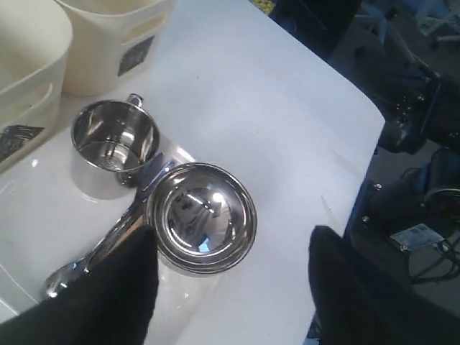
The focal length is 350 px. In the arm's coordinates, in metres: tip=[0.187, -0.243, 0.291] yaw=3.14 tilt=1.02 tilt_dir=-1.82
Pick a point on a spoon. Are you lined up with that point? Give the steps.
Spoon: at (60, 280)
Going straight down, the gripper lands: below the picture
Gap right in the picture ~ -0.067 m
Gap up in the picture ~ 0.053 m
Picture right, in the arm's axes = (cos(yaw), sin(yaw)) = (cos(3.14), sin(3.14)) = (-1.000, 0.002)
Picture up, in the arm's axes = (-sin(yaw), cos(yaw)) = (-0.002, -1.000)
Move = gap right * picture right + gap up * picture up = -0.067 * (-1.000, 0.002) + 0.053 * (-0.002, -1.000) = (0.067, -0.053) m
New position = tip + move = (0.187, -0.243) + (0.067, -0.053) = (0.254, -0.296) m
Length of the move = sqrt(0.067**2 + (-0.053)**2) = 0.085 m
Lined up (within 0.02 m)? 0.085 >= 0.02, so no
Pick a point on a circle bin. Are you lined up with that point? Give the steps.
Circle bin: at (116, 31)
Going straight down, the gripper lands: below the picture
Gap right in the picture ~ -0.070 m
Gap up in the picture ~ 0.274 m
Picture right, in the arm's axes = (cos(yaw), sin(yaw)) = (cos(3.14), sin(3.14)) = (-1.000, 0.002)
Picture up, in the arm's axes = (-sin(yaw), cos(yaw)) = (-0.002, -1.000)
Move = gap right * picture right + gap up * picture up = -0.070 * (-1.000, 0.002) + 0.274 * (-0.002, -1.000) = (0.069, -0.274) m
New position = tip + move = (0.187, -0.243) + (0.069, -0.274) = (0.256, -0.517) m
Length of the move = sqrt(0.069**2 + (-0.274)**2) = 0.283 m
Lined up (within 0.02 m)? 0.283 >= 0.02, so no
